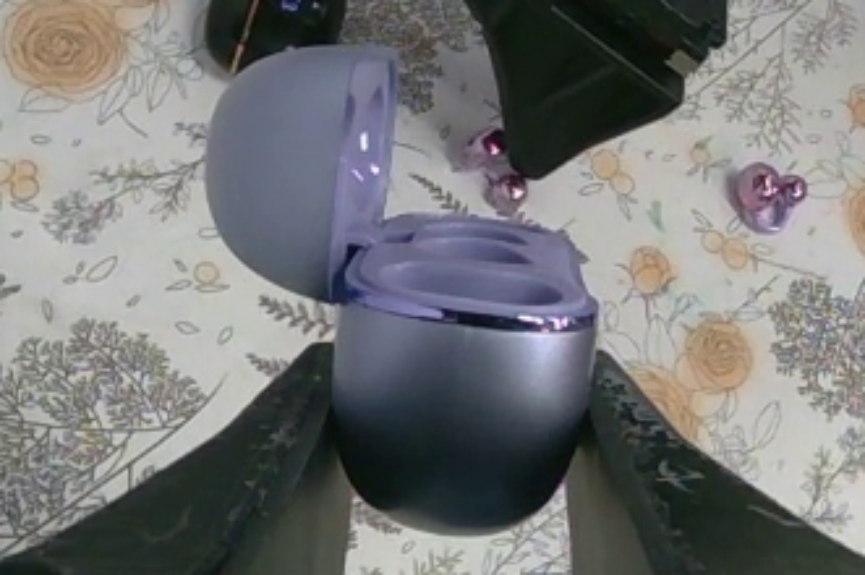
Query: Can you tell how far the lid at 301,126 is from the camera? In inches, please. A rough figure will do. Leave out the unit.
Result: 4
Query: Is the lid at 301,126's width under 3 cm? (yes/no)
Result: Yes.
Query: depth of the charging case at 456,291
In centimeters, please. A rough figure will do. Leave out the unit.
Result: 11
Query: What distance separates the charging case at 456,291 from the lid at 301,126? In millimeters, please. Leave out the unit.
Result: 22
